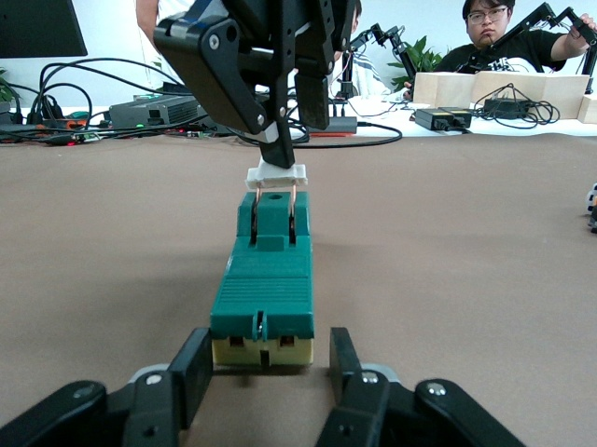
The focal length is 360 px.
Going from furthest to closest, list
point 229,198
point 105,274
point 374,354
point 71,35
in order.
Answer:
point 71,35
point 229,198
point 105,274
point 374,354

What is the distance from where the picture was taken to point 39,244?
274mm

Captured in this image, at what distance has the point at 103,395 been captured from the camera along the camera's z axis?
0.106 meters

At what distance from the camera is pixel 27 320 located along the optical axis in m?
0.191

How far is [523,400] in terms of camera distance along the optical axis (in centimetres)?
13.9

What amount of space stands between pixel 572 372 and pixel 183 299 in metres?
0.190

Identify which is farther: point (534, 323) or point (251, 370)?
point (534, 323)

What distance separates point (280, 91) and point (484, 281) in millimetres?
161

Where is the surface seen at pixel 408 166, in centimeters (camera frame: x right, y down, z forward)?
(13.3, -7.6, 44.8)

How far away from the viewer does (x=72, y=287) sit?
219mm

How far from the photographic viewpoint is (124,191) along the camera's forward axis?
15.19 inches

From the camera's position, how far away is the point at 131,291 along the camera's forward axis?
0.215 meters

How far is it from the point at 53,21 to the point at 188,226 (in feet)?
2.287

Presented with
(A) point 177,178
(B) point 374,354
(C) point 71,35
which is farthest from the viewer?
(C) point 71,35

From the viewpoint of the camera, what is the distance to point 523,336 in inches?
6.74

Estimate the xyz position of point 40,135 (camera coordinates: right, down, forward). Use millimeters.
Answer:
(-476, -169, 655)

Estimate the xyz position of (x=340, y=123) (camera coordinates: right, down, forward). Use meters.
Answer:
(0.070, -0.188, 0.649)

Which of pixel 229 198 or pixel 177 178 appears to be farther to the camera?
pixel 177 178

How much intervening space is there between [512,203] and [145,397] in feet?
1.097

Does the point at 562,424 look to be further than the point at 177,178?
No

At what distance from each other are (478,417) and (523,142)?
1.917 feet

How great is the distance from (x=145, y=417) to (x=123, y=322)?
0.111 metres

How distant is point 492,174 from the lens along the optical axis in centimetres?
41.1
